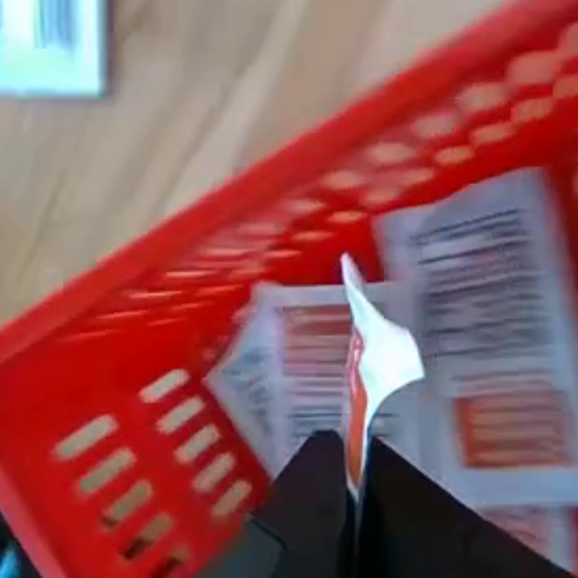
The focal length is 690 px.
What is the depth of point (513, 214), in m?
0.121
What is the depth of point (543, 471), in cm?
12.8
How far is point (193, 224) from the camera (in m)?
0.089
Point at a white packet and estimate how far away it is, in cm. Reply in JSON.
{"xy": [473, 247], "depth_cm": 12.4}
